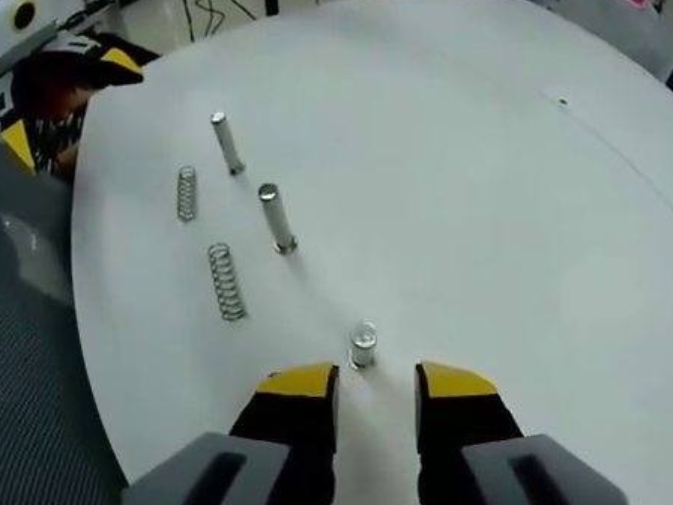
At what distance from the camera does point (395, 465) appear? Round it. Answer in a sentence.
Point (395, 465) sits 14cm from the camera.
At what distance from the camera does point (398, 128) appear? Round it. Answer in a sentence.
Point (398, 128) sits 28cm from the camera.
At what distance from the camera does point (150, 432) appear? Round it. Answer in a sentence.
Point (150, 432) sits 16cm from the camera.
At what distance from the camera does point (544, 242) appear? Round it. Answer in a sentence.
Point (544, 242) sits 21cm from the camera.
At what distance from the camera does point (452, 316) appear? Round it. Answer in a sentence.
Point (452, 316) sits 19cm from the camera.
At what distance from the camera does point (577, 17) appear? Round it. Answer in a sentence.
Point (577, 17) sits 62cm from the camera.
